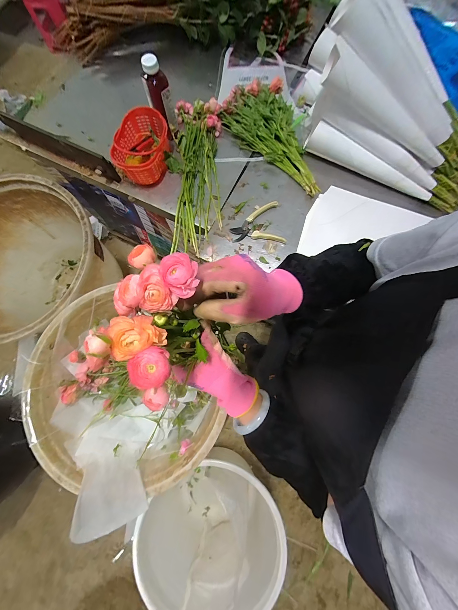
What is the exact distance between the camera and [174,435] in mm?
950

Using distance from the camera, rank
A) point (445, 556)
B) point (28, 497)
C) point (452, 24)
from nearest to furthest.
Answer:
point (445, 556) → point (452, 24) → point (28, 497)

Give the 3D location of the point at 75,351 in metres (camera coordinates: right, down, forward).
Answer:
(-0.654, 0.199, 0.974)

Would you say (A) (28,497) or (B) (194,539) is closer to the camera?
(B) (194,539)

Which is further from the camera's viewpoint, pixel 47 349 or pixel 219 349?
pixel 47 349

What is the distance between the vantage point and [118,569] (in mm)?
1207

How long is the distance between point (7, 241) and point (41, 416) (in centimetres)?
104.0

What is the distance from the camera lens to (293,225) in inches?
27.77

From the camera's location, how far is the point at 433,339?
0.664ft

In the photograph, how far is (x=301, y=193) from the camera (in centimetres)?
72.9

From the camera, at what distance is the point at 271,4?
2.765 feet

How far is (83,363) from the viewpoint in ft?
3.288

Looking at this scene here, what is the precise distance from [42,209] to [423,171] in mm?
1675

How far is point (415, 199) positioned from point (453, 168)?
11.8 cm

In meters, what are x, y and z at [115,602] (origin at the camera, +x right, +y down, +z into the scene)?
(-0.576, 1.511, 1.165)

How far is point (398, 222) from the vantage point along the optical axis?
2.400 feet

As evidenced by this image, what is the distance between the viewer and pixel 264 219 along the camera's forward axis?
2.305ft

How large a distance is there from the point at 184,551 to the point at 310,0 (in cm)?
235.1

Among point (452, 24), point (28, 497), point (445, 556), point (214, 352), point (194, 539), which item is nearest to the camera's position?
point (445, 556)

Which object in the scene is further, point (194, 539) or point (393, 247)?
point (194, 539)

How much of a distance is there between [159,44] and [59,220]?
0.999m

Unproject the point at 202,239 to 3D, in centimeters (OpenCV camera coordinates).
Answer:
(-8.3, -20.2, 70.9)

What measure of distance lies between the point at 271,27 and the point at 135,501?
179.8cm
